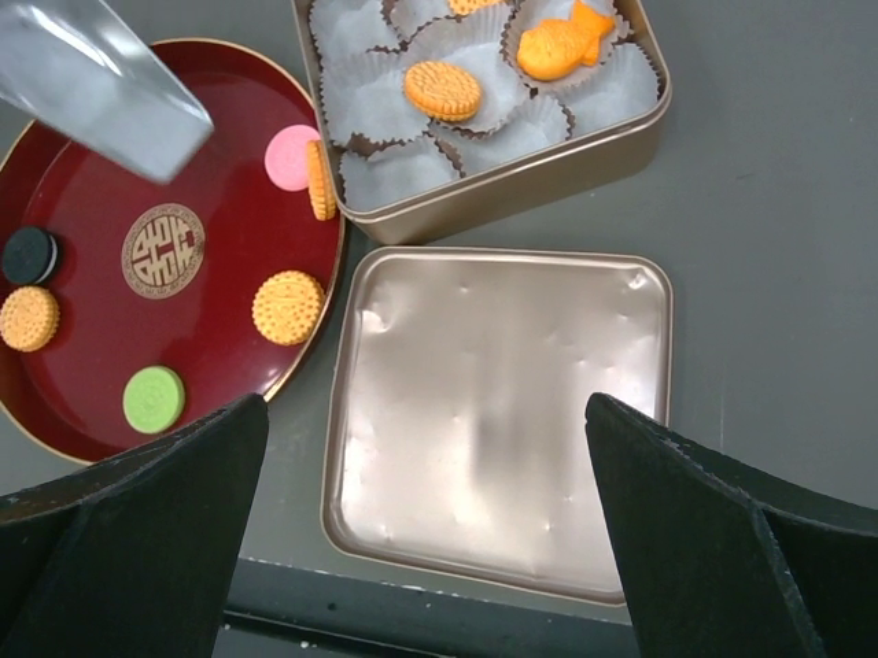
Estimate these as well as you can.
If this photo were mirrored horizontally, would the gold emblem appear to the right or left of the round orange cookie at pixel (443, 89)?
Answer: Right.
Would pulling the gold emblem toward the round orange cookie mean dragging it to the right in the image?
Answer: Yes.
